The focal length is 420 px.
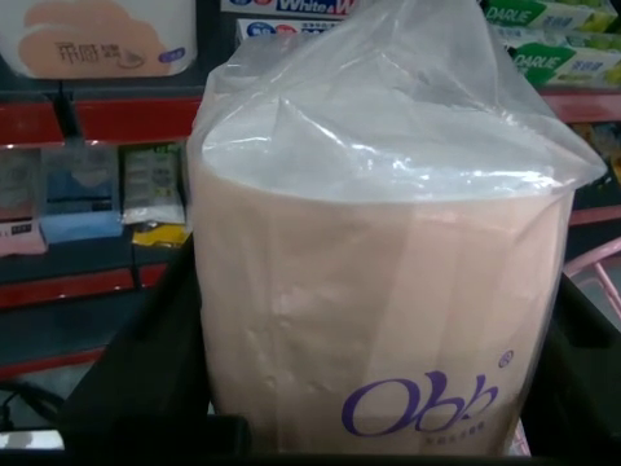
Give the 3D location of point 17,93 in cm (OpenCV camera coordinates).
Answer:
(-24.1, -11.4, 35.2)

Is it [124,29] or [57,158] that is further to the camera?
[57,158]

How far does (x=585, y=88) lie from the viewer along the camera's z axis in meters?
0.519

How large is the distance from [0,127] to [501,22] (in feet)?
1.716

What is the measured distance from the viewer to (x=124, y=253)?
2.415 feet

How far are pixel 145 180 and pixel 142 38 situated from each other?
0.447 m

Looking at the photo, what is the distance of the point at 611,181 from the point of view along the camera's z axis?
102.0cm

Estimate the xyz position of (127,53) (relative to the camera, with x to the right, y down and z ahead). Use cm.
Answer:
(-15.1, -14.8, 35.2)

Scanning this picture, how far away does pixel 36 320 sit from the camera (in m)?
1.029

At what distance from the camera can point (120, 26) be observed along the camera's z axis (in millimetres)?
329

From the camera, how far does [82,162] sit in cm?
73.7

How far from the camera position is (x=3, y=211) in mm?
683

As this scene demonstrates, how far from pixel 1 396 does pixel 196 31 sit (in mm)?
1068

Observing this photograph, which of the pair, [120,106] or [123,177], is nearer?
[120,106]

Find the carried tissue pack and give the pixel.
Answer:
[386, 259]

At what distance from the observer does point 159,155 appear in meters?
0.793

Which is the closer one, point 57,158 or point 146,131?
point 146,131

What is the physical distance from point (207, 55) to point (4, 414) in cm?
101.1
